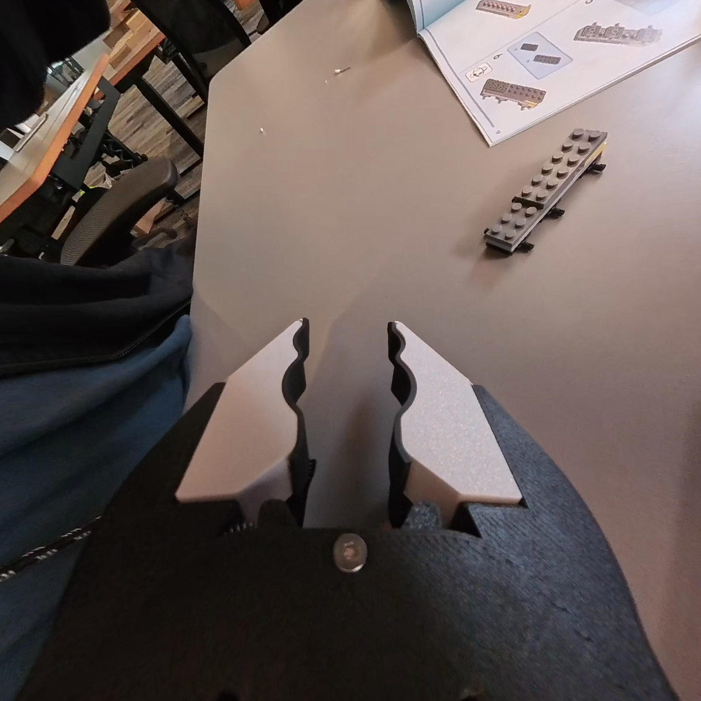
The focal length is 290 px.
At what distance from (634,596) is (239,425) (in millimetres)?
140

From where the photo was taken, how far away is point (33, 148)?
134.7cm

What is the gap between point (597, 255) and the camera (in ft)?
0.471

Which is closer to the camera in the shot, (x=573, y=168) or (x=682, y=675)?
(x=682, y=675)

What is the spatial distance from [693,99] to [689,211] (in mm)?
73

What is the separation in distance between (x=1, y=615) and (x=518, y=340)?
27.2 centimetres

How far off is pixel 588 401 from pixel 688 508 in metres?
0.043

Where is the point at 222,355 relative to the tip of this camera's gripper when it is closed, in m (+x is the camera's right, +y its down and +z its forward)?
(-0.101, 0.019, 0.082)

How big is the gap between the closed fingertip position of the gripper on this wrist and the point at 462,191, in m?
0.124

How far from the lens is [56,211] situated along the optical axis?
1.317 metres

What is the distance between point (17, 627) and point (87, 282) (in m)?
0.219

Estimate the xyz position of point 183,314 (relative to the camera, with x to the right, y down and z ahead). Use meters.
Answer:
(-0.160, -0.034, 0.281)

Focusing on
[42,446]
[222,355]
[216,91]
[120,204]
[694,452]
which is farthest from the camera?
[216,91]

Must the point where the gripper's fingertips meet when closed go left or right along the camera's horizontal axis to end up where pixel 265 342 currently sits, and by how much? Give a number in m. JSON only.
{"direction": "left", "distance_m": 0.062}

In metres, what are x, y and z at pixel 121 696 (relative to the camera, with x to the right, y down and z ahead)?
(-0.028, 0.043, 0.037)

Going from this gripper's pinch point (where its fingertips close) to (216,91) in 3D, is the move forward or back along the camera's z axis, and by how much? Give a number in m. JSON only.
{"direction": "forward", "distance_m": 0.340}

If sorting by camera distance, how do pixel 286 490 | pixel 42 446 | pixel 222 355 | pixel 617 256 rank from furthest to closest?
pixel 222 355, pixel 42 446, pixel 617 256, pixel 286 490

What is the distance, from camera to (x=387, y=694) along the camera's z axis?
1.47 inches

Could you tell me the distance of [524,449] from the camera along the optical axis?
0.243 ft

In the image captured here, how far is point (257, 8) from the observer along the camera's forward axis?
10.304ft

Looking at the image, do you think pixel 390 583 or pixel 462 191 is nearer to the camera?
pixel 390 583

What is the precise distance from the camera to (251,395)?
0.288 ft

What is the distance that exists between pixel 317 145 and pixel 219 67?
153.5 centimetres

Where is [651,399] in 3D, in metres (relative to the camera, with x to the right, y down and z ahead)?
(0.118, 0.019, 0.115)

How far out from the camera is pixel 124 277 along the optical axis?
0.272m

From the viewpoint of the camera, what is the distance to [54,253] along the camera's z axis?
56.22 inches

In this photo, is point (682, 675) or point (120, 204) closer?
point (682, 675)
